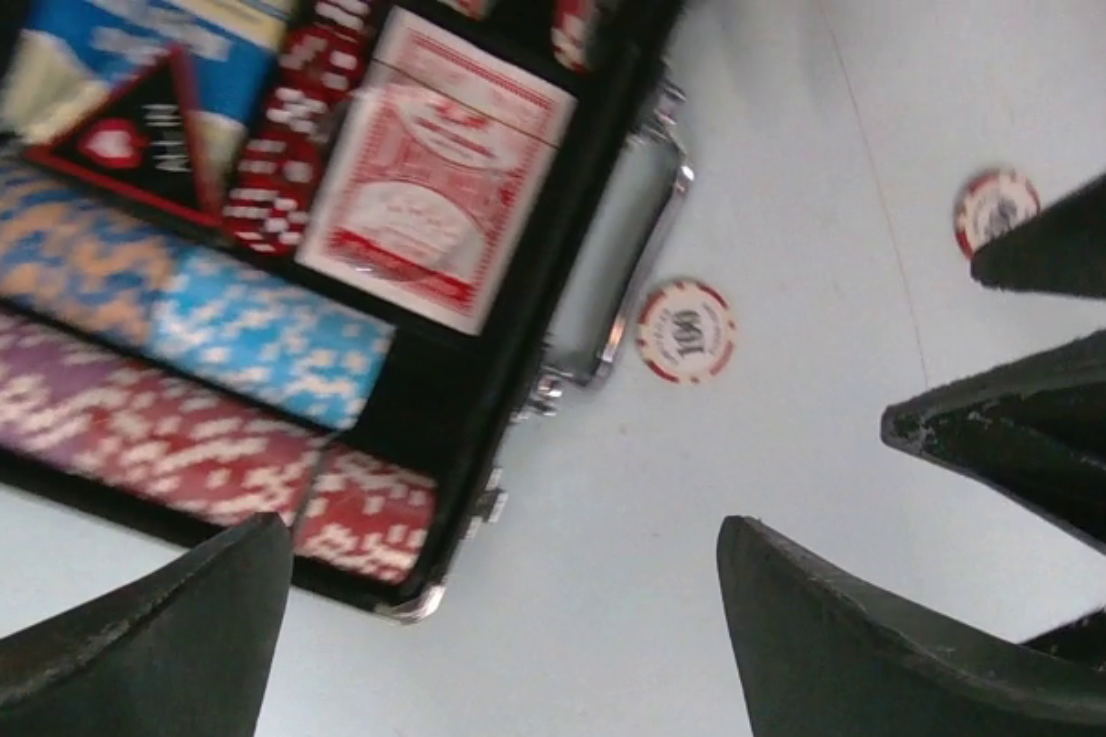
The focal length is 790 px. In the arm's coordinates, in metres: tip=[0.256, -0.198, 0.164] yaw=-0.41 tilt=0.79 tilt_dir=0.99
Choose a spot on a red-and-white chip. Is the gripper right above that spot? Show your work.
Red-and-white chip: pixel (1000, 202)
Going straight down, the gripper lands at: (438, 454)
Error right in the image ~ 0.242 m
Error up in the image ~ 0.098 m
Image right, in the arm's axes = (cos(yaw), sin(yaw)) = (cos(-0.41), sin(-0.41)) = (0.917, -0.399)
Image up, in the arm's axes = (-sin(yaw), cos(yaw)) = (0.399, 0.917)
Move = error right * image right + error up * image up = 0.242 * (0.917, -0.399) + 0.098 * (0.399, 0.917) = (0.261, -0.007) m
New position = tip + move = (0.256, -0.198) + (0.261, -0.007) = (0.517, -0.205) m
Distance to move = sqrt(0.261**2 + (-0.007)**2) = 0.261 m
Lined up (within 0.02 m)? 0.261 >= 0.02, so no
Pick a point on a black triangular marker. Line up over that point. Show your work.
Black triangular marker: pixel (128, 147)
Going straight down, the gripper lands at: (438, 454)
Error right in the image ~ -0.095 m
Error up in the image ~ 0.098 m
Image right, in the arm's axes = (cos(yaw), sin(yaw)) = (cos(-0.41), sin(-0.41)) = (0.917, -0.399)
Image up, in the arm's axes = (-sin(yaw), cos(yaw)) = (0.399, 0.917)
Move = error right * image right + error up * image up = -0.095 * (0.917, -0.399) + 0.098 * (0.399, 0.917) = (-0.048, 0.128) m
New position = tip + move = (0.256, -0.198) + (-0.048, 0.128) = (0.208, -0.070) m
Distance to move = sqrt((-0.048)**2 + 0.128**2) = 0.137 m
Lined up before the move (within 0.02 m)? 0.137 >= 0.02, so no
